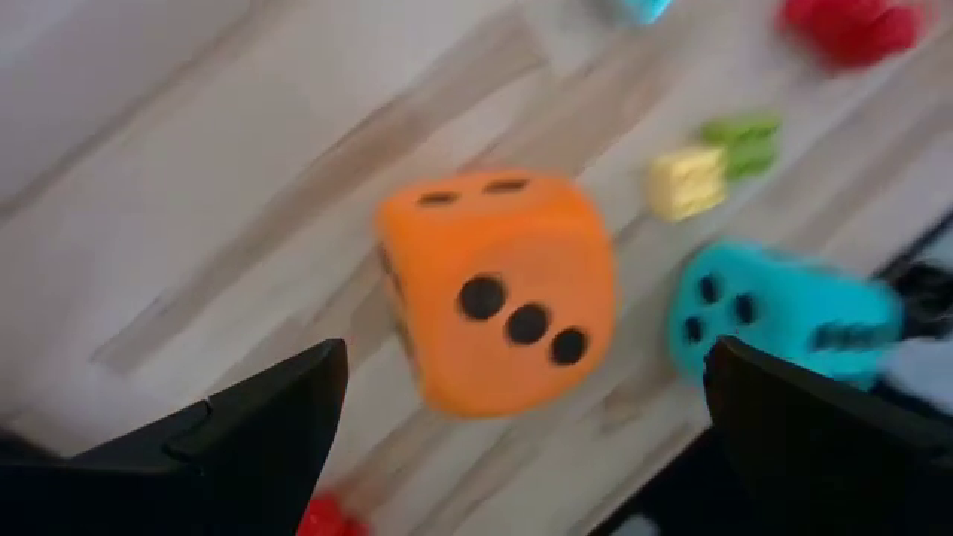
Question: With respect to the green block at (746, 127), does a rightward slide of the gripper in the camera image move it toward it or away from it?
A. toward it
B. away from it
Answer: A

Question: If air were blown at the green block at (746, 127) from the photo's middle outward, which way would the green block at (746, 127) be pushed, right or left?
A. right
B. left
Answer: A

Question: Scanning this photo from top to bottom, which of the green block at (746, 127) or the teal die at (819, 317) do you reach last?
A. the green block
B. the teal die
Answer: B

